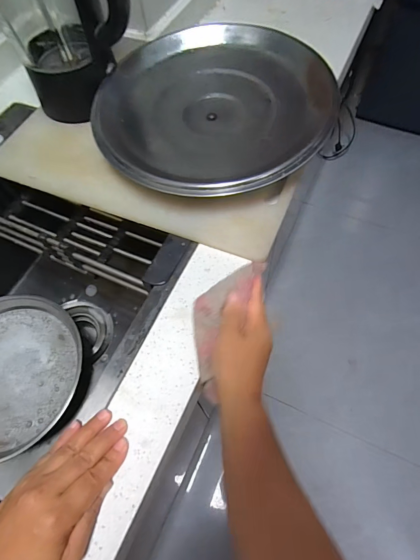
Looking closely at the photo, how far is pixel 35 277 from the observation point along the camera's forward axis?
69.4 centimetres

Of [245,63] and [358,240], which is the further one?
[358,240]

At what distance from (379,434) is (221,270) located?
970 mm

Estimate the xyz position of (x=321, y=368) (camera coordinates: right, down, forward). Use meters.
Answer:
(0.389, 0.309, 1.159)

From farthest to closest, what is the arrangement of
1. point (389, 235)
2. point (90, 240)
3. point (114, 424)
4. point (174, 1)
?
1. point (389, 235)
2. point (174, 1)
3. point (90, 240)
4. point (114, 424)

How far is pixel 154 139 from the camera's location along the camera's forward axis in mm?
478

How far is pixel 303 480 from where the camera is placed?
41.43 inches

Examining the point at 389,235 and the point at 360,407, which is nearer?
the point at 360,407

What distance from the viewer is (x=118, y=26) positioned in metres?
0.455

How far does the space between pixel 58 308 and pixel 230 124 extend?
41.7 centimetres

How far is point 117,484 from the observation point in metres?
0.314

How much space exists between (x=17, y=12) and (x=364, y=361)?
1.257 meters

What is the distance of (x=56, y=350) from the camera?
0.549m

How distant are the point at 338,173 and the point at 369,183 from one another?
14.9 cm

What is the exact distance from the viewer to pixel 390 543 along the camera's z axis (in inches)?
37.15

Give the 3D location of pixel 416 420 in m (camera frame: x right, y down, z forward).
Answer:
(0.669, 0.454, 1.076)

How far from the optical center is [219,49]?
53.4 cm

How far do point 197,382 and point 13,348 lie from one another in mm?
370

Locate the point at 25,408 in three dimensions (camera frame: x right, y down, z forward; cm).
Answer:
(-28.2, 19.6, 50.9)

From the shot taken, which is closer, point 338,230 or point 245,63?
point 245,63

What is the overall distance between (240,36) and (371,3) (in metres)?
0.398

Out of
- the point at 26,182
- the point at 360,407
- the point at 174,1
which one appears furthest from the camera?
the point at 360,407

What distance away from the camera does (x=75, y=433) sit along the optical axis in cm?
32.7
